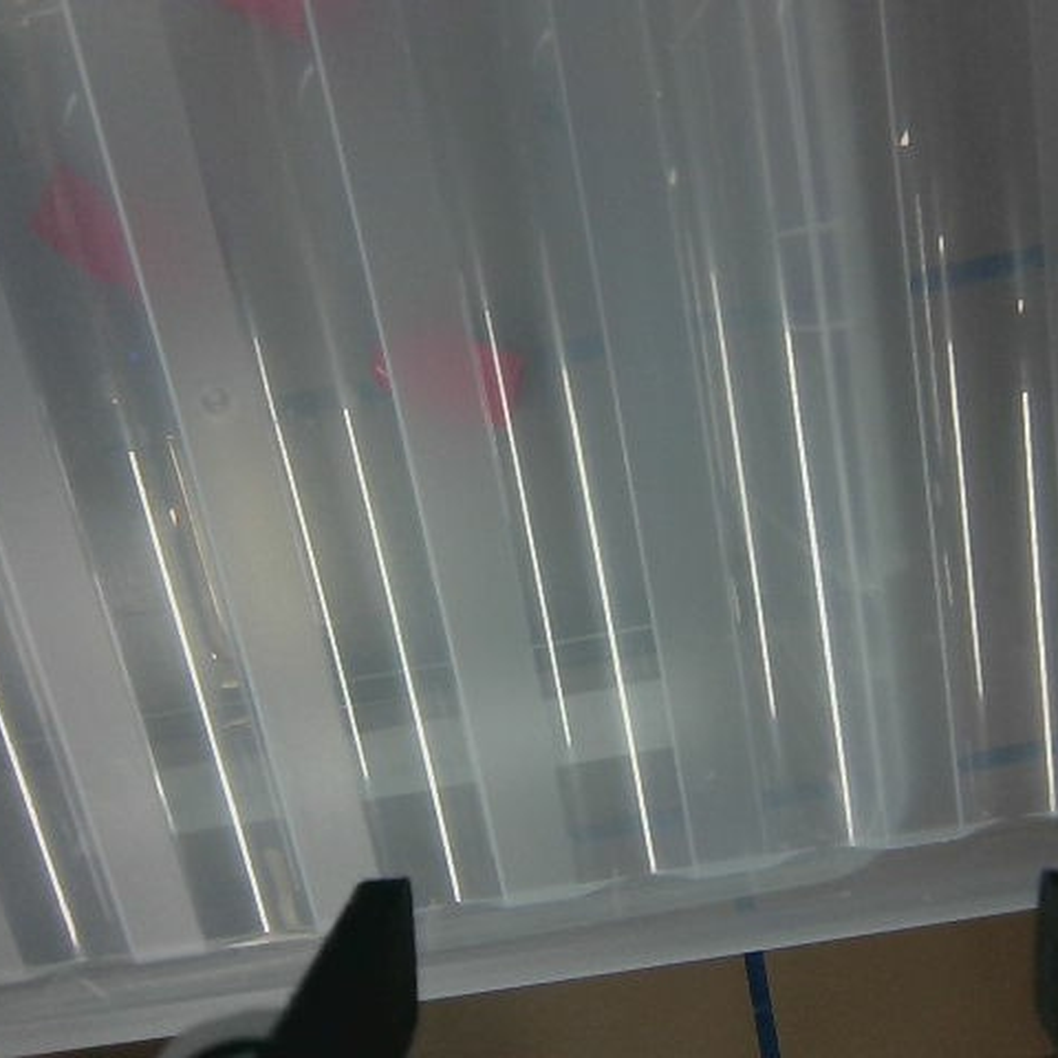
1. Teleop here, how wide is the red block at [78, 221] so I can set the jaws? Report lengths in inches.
1.1 inches
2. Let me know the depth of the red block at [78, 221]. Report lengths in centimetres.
27.7 centimetres
